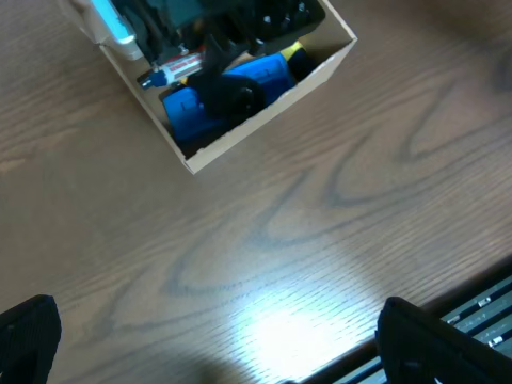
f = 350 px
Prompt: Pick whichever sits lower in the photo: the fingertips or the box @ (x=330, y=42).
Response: The fingertips are lower in the photo.

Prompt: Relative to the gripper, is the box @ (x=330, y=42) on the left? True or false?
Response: False

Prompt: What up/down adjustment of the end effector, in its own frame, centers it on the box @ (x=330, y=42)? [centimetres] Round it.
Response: It's 6 centimetres up.

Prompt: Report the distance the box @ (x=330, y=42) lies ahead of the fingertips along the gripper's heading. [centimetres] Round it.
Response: Around 30 centimetres to go.

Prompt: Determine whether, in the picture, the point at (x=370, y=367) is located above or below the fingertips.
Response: The point at (x=370, y=367) appears below the fingertips in the picture.

